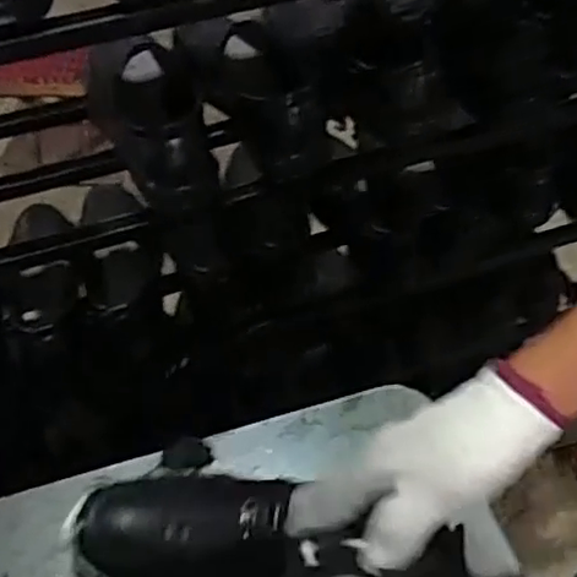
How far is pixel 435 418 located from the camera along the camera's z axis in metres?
0.451

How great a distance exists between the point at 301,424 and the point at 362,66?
14.04 inches

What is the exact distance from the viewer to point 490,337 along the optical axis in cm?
112.5

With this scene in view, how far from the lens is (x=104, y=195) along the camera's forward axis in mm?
993

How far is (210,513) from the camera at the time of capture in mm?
548

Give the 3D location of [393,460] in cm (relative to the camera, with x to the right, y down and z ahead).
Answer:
(5.9, 9.8, 44.1)

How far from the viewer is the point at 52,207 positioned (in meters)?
0.996

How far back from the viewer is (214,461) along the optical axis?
0.640 m

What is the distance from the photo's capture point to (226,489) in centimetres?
57.9

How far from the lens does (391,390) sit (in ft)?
2.252

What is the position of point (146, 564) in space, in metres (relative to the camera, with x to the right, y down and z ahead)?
(-0.102, 0.196, 0.537)

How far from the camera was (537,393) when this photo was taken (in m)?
0.433

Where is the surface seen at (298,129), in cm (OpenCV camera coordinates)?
(0.8, -15.7, 74.4)
